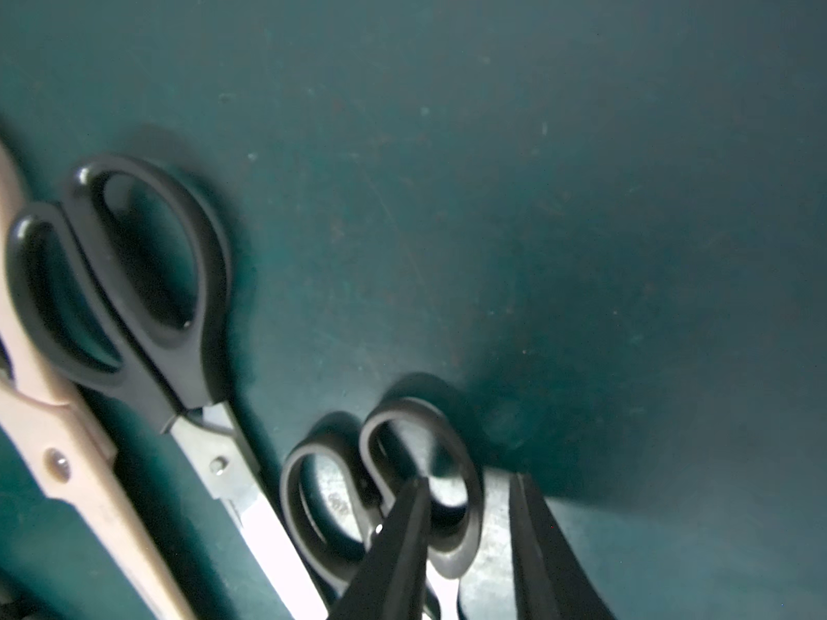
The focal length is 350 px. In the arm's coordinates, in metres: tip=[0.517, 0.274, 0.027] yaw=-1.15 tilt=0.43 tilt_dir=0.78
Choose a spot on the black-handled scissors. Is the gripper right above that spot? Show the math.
Black-handled scissors: at (371, 479)
Where the gripper would land: (458, 493)
Gap right in the picture: about -0.026 m
Gap up in the picture: about 0.002 m
Picture right, in the arm's axes = (cos(yaw), sin(yaw)) = (cos(-1.15), sin(-1.15)) = (0.408, -0.913)
Picture up, in the arm's axes = (-sin(yaw), cos(yaw)) = (0.913, 0.408)
Move = gap right * picture right + gap up * picture up = -0.026 * (0.408, -0.913) + 0.002 * (0.913, 0.408) = (-0.009, 0.025) m
New position = tip + move = (0.517, 0.274) + (-0.009, 0.025) = (0.508, 0.299) m
Length of the move = sqrt((-0.009)^2 + 0.025^2) = 0.027 m
Lined up (within 0.02 m)? 0.027 >= 0.02, so no
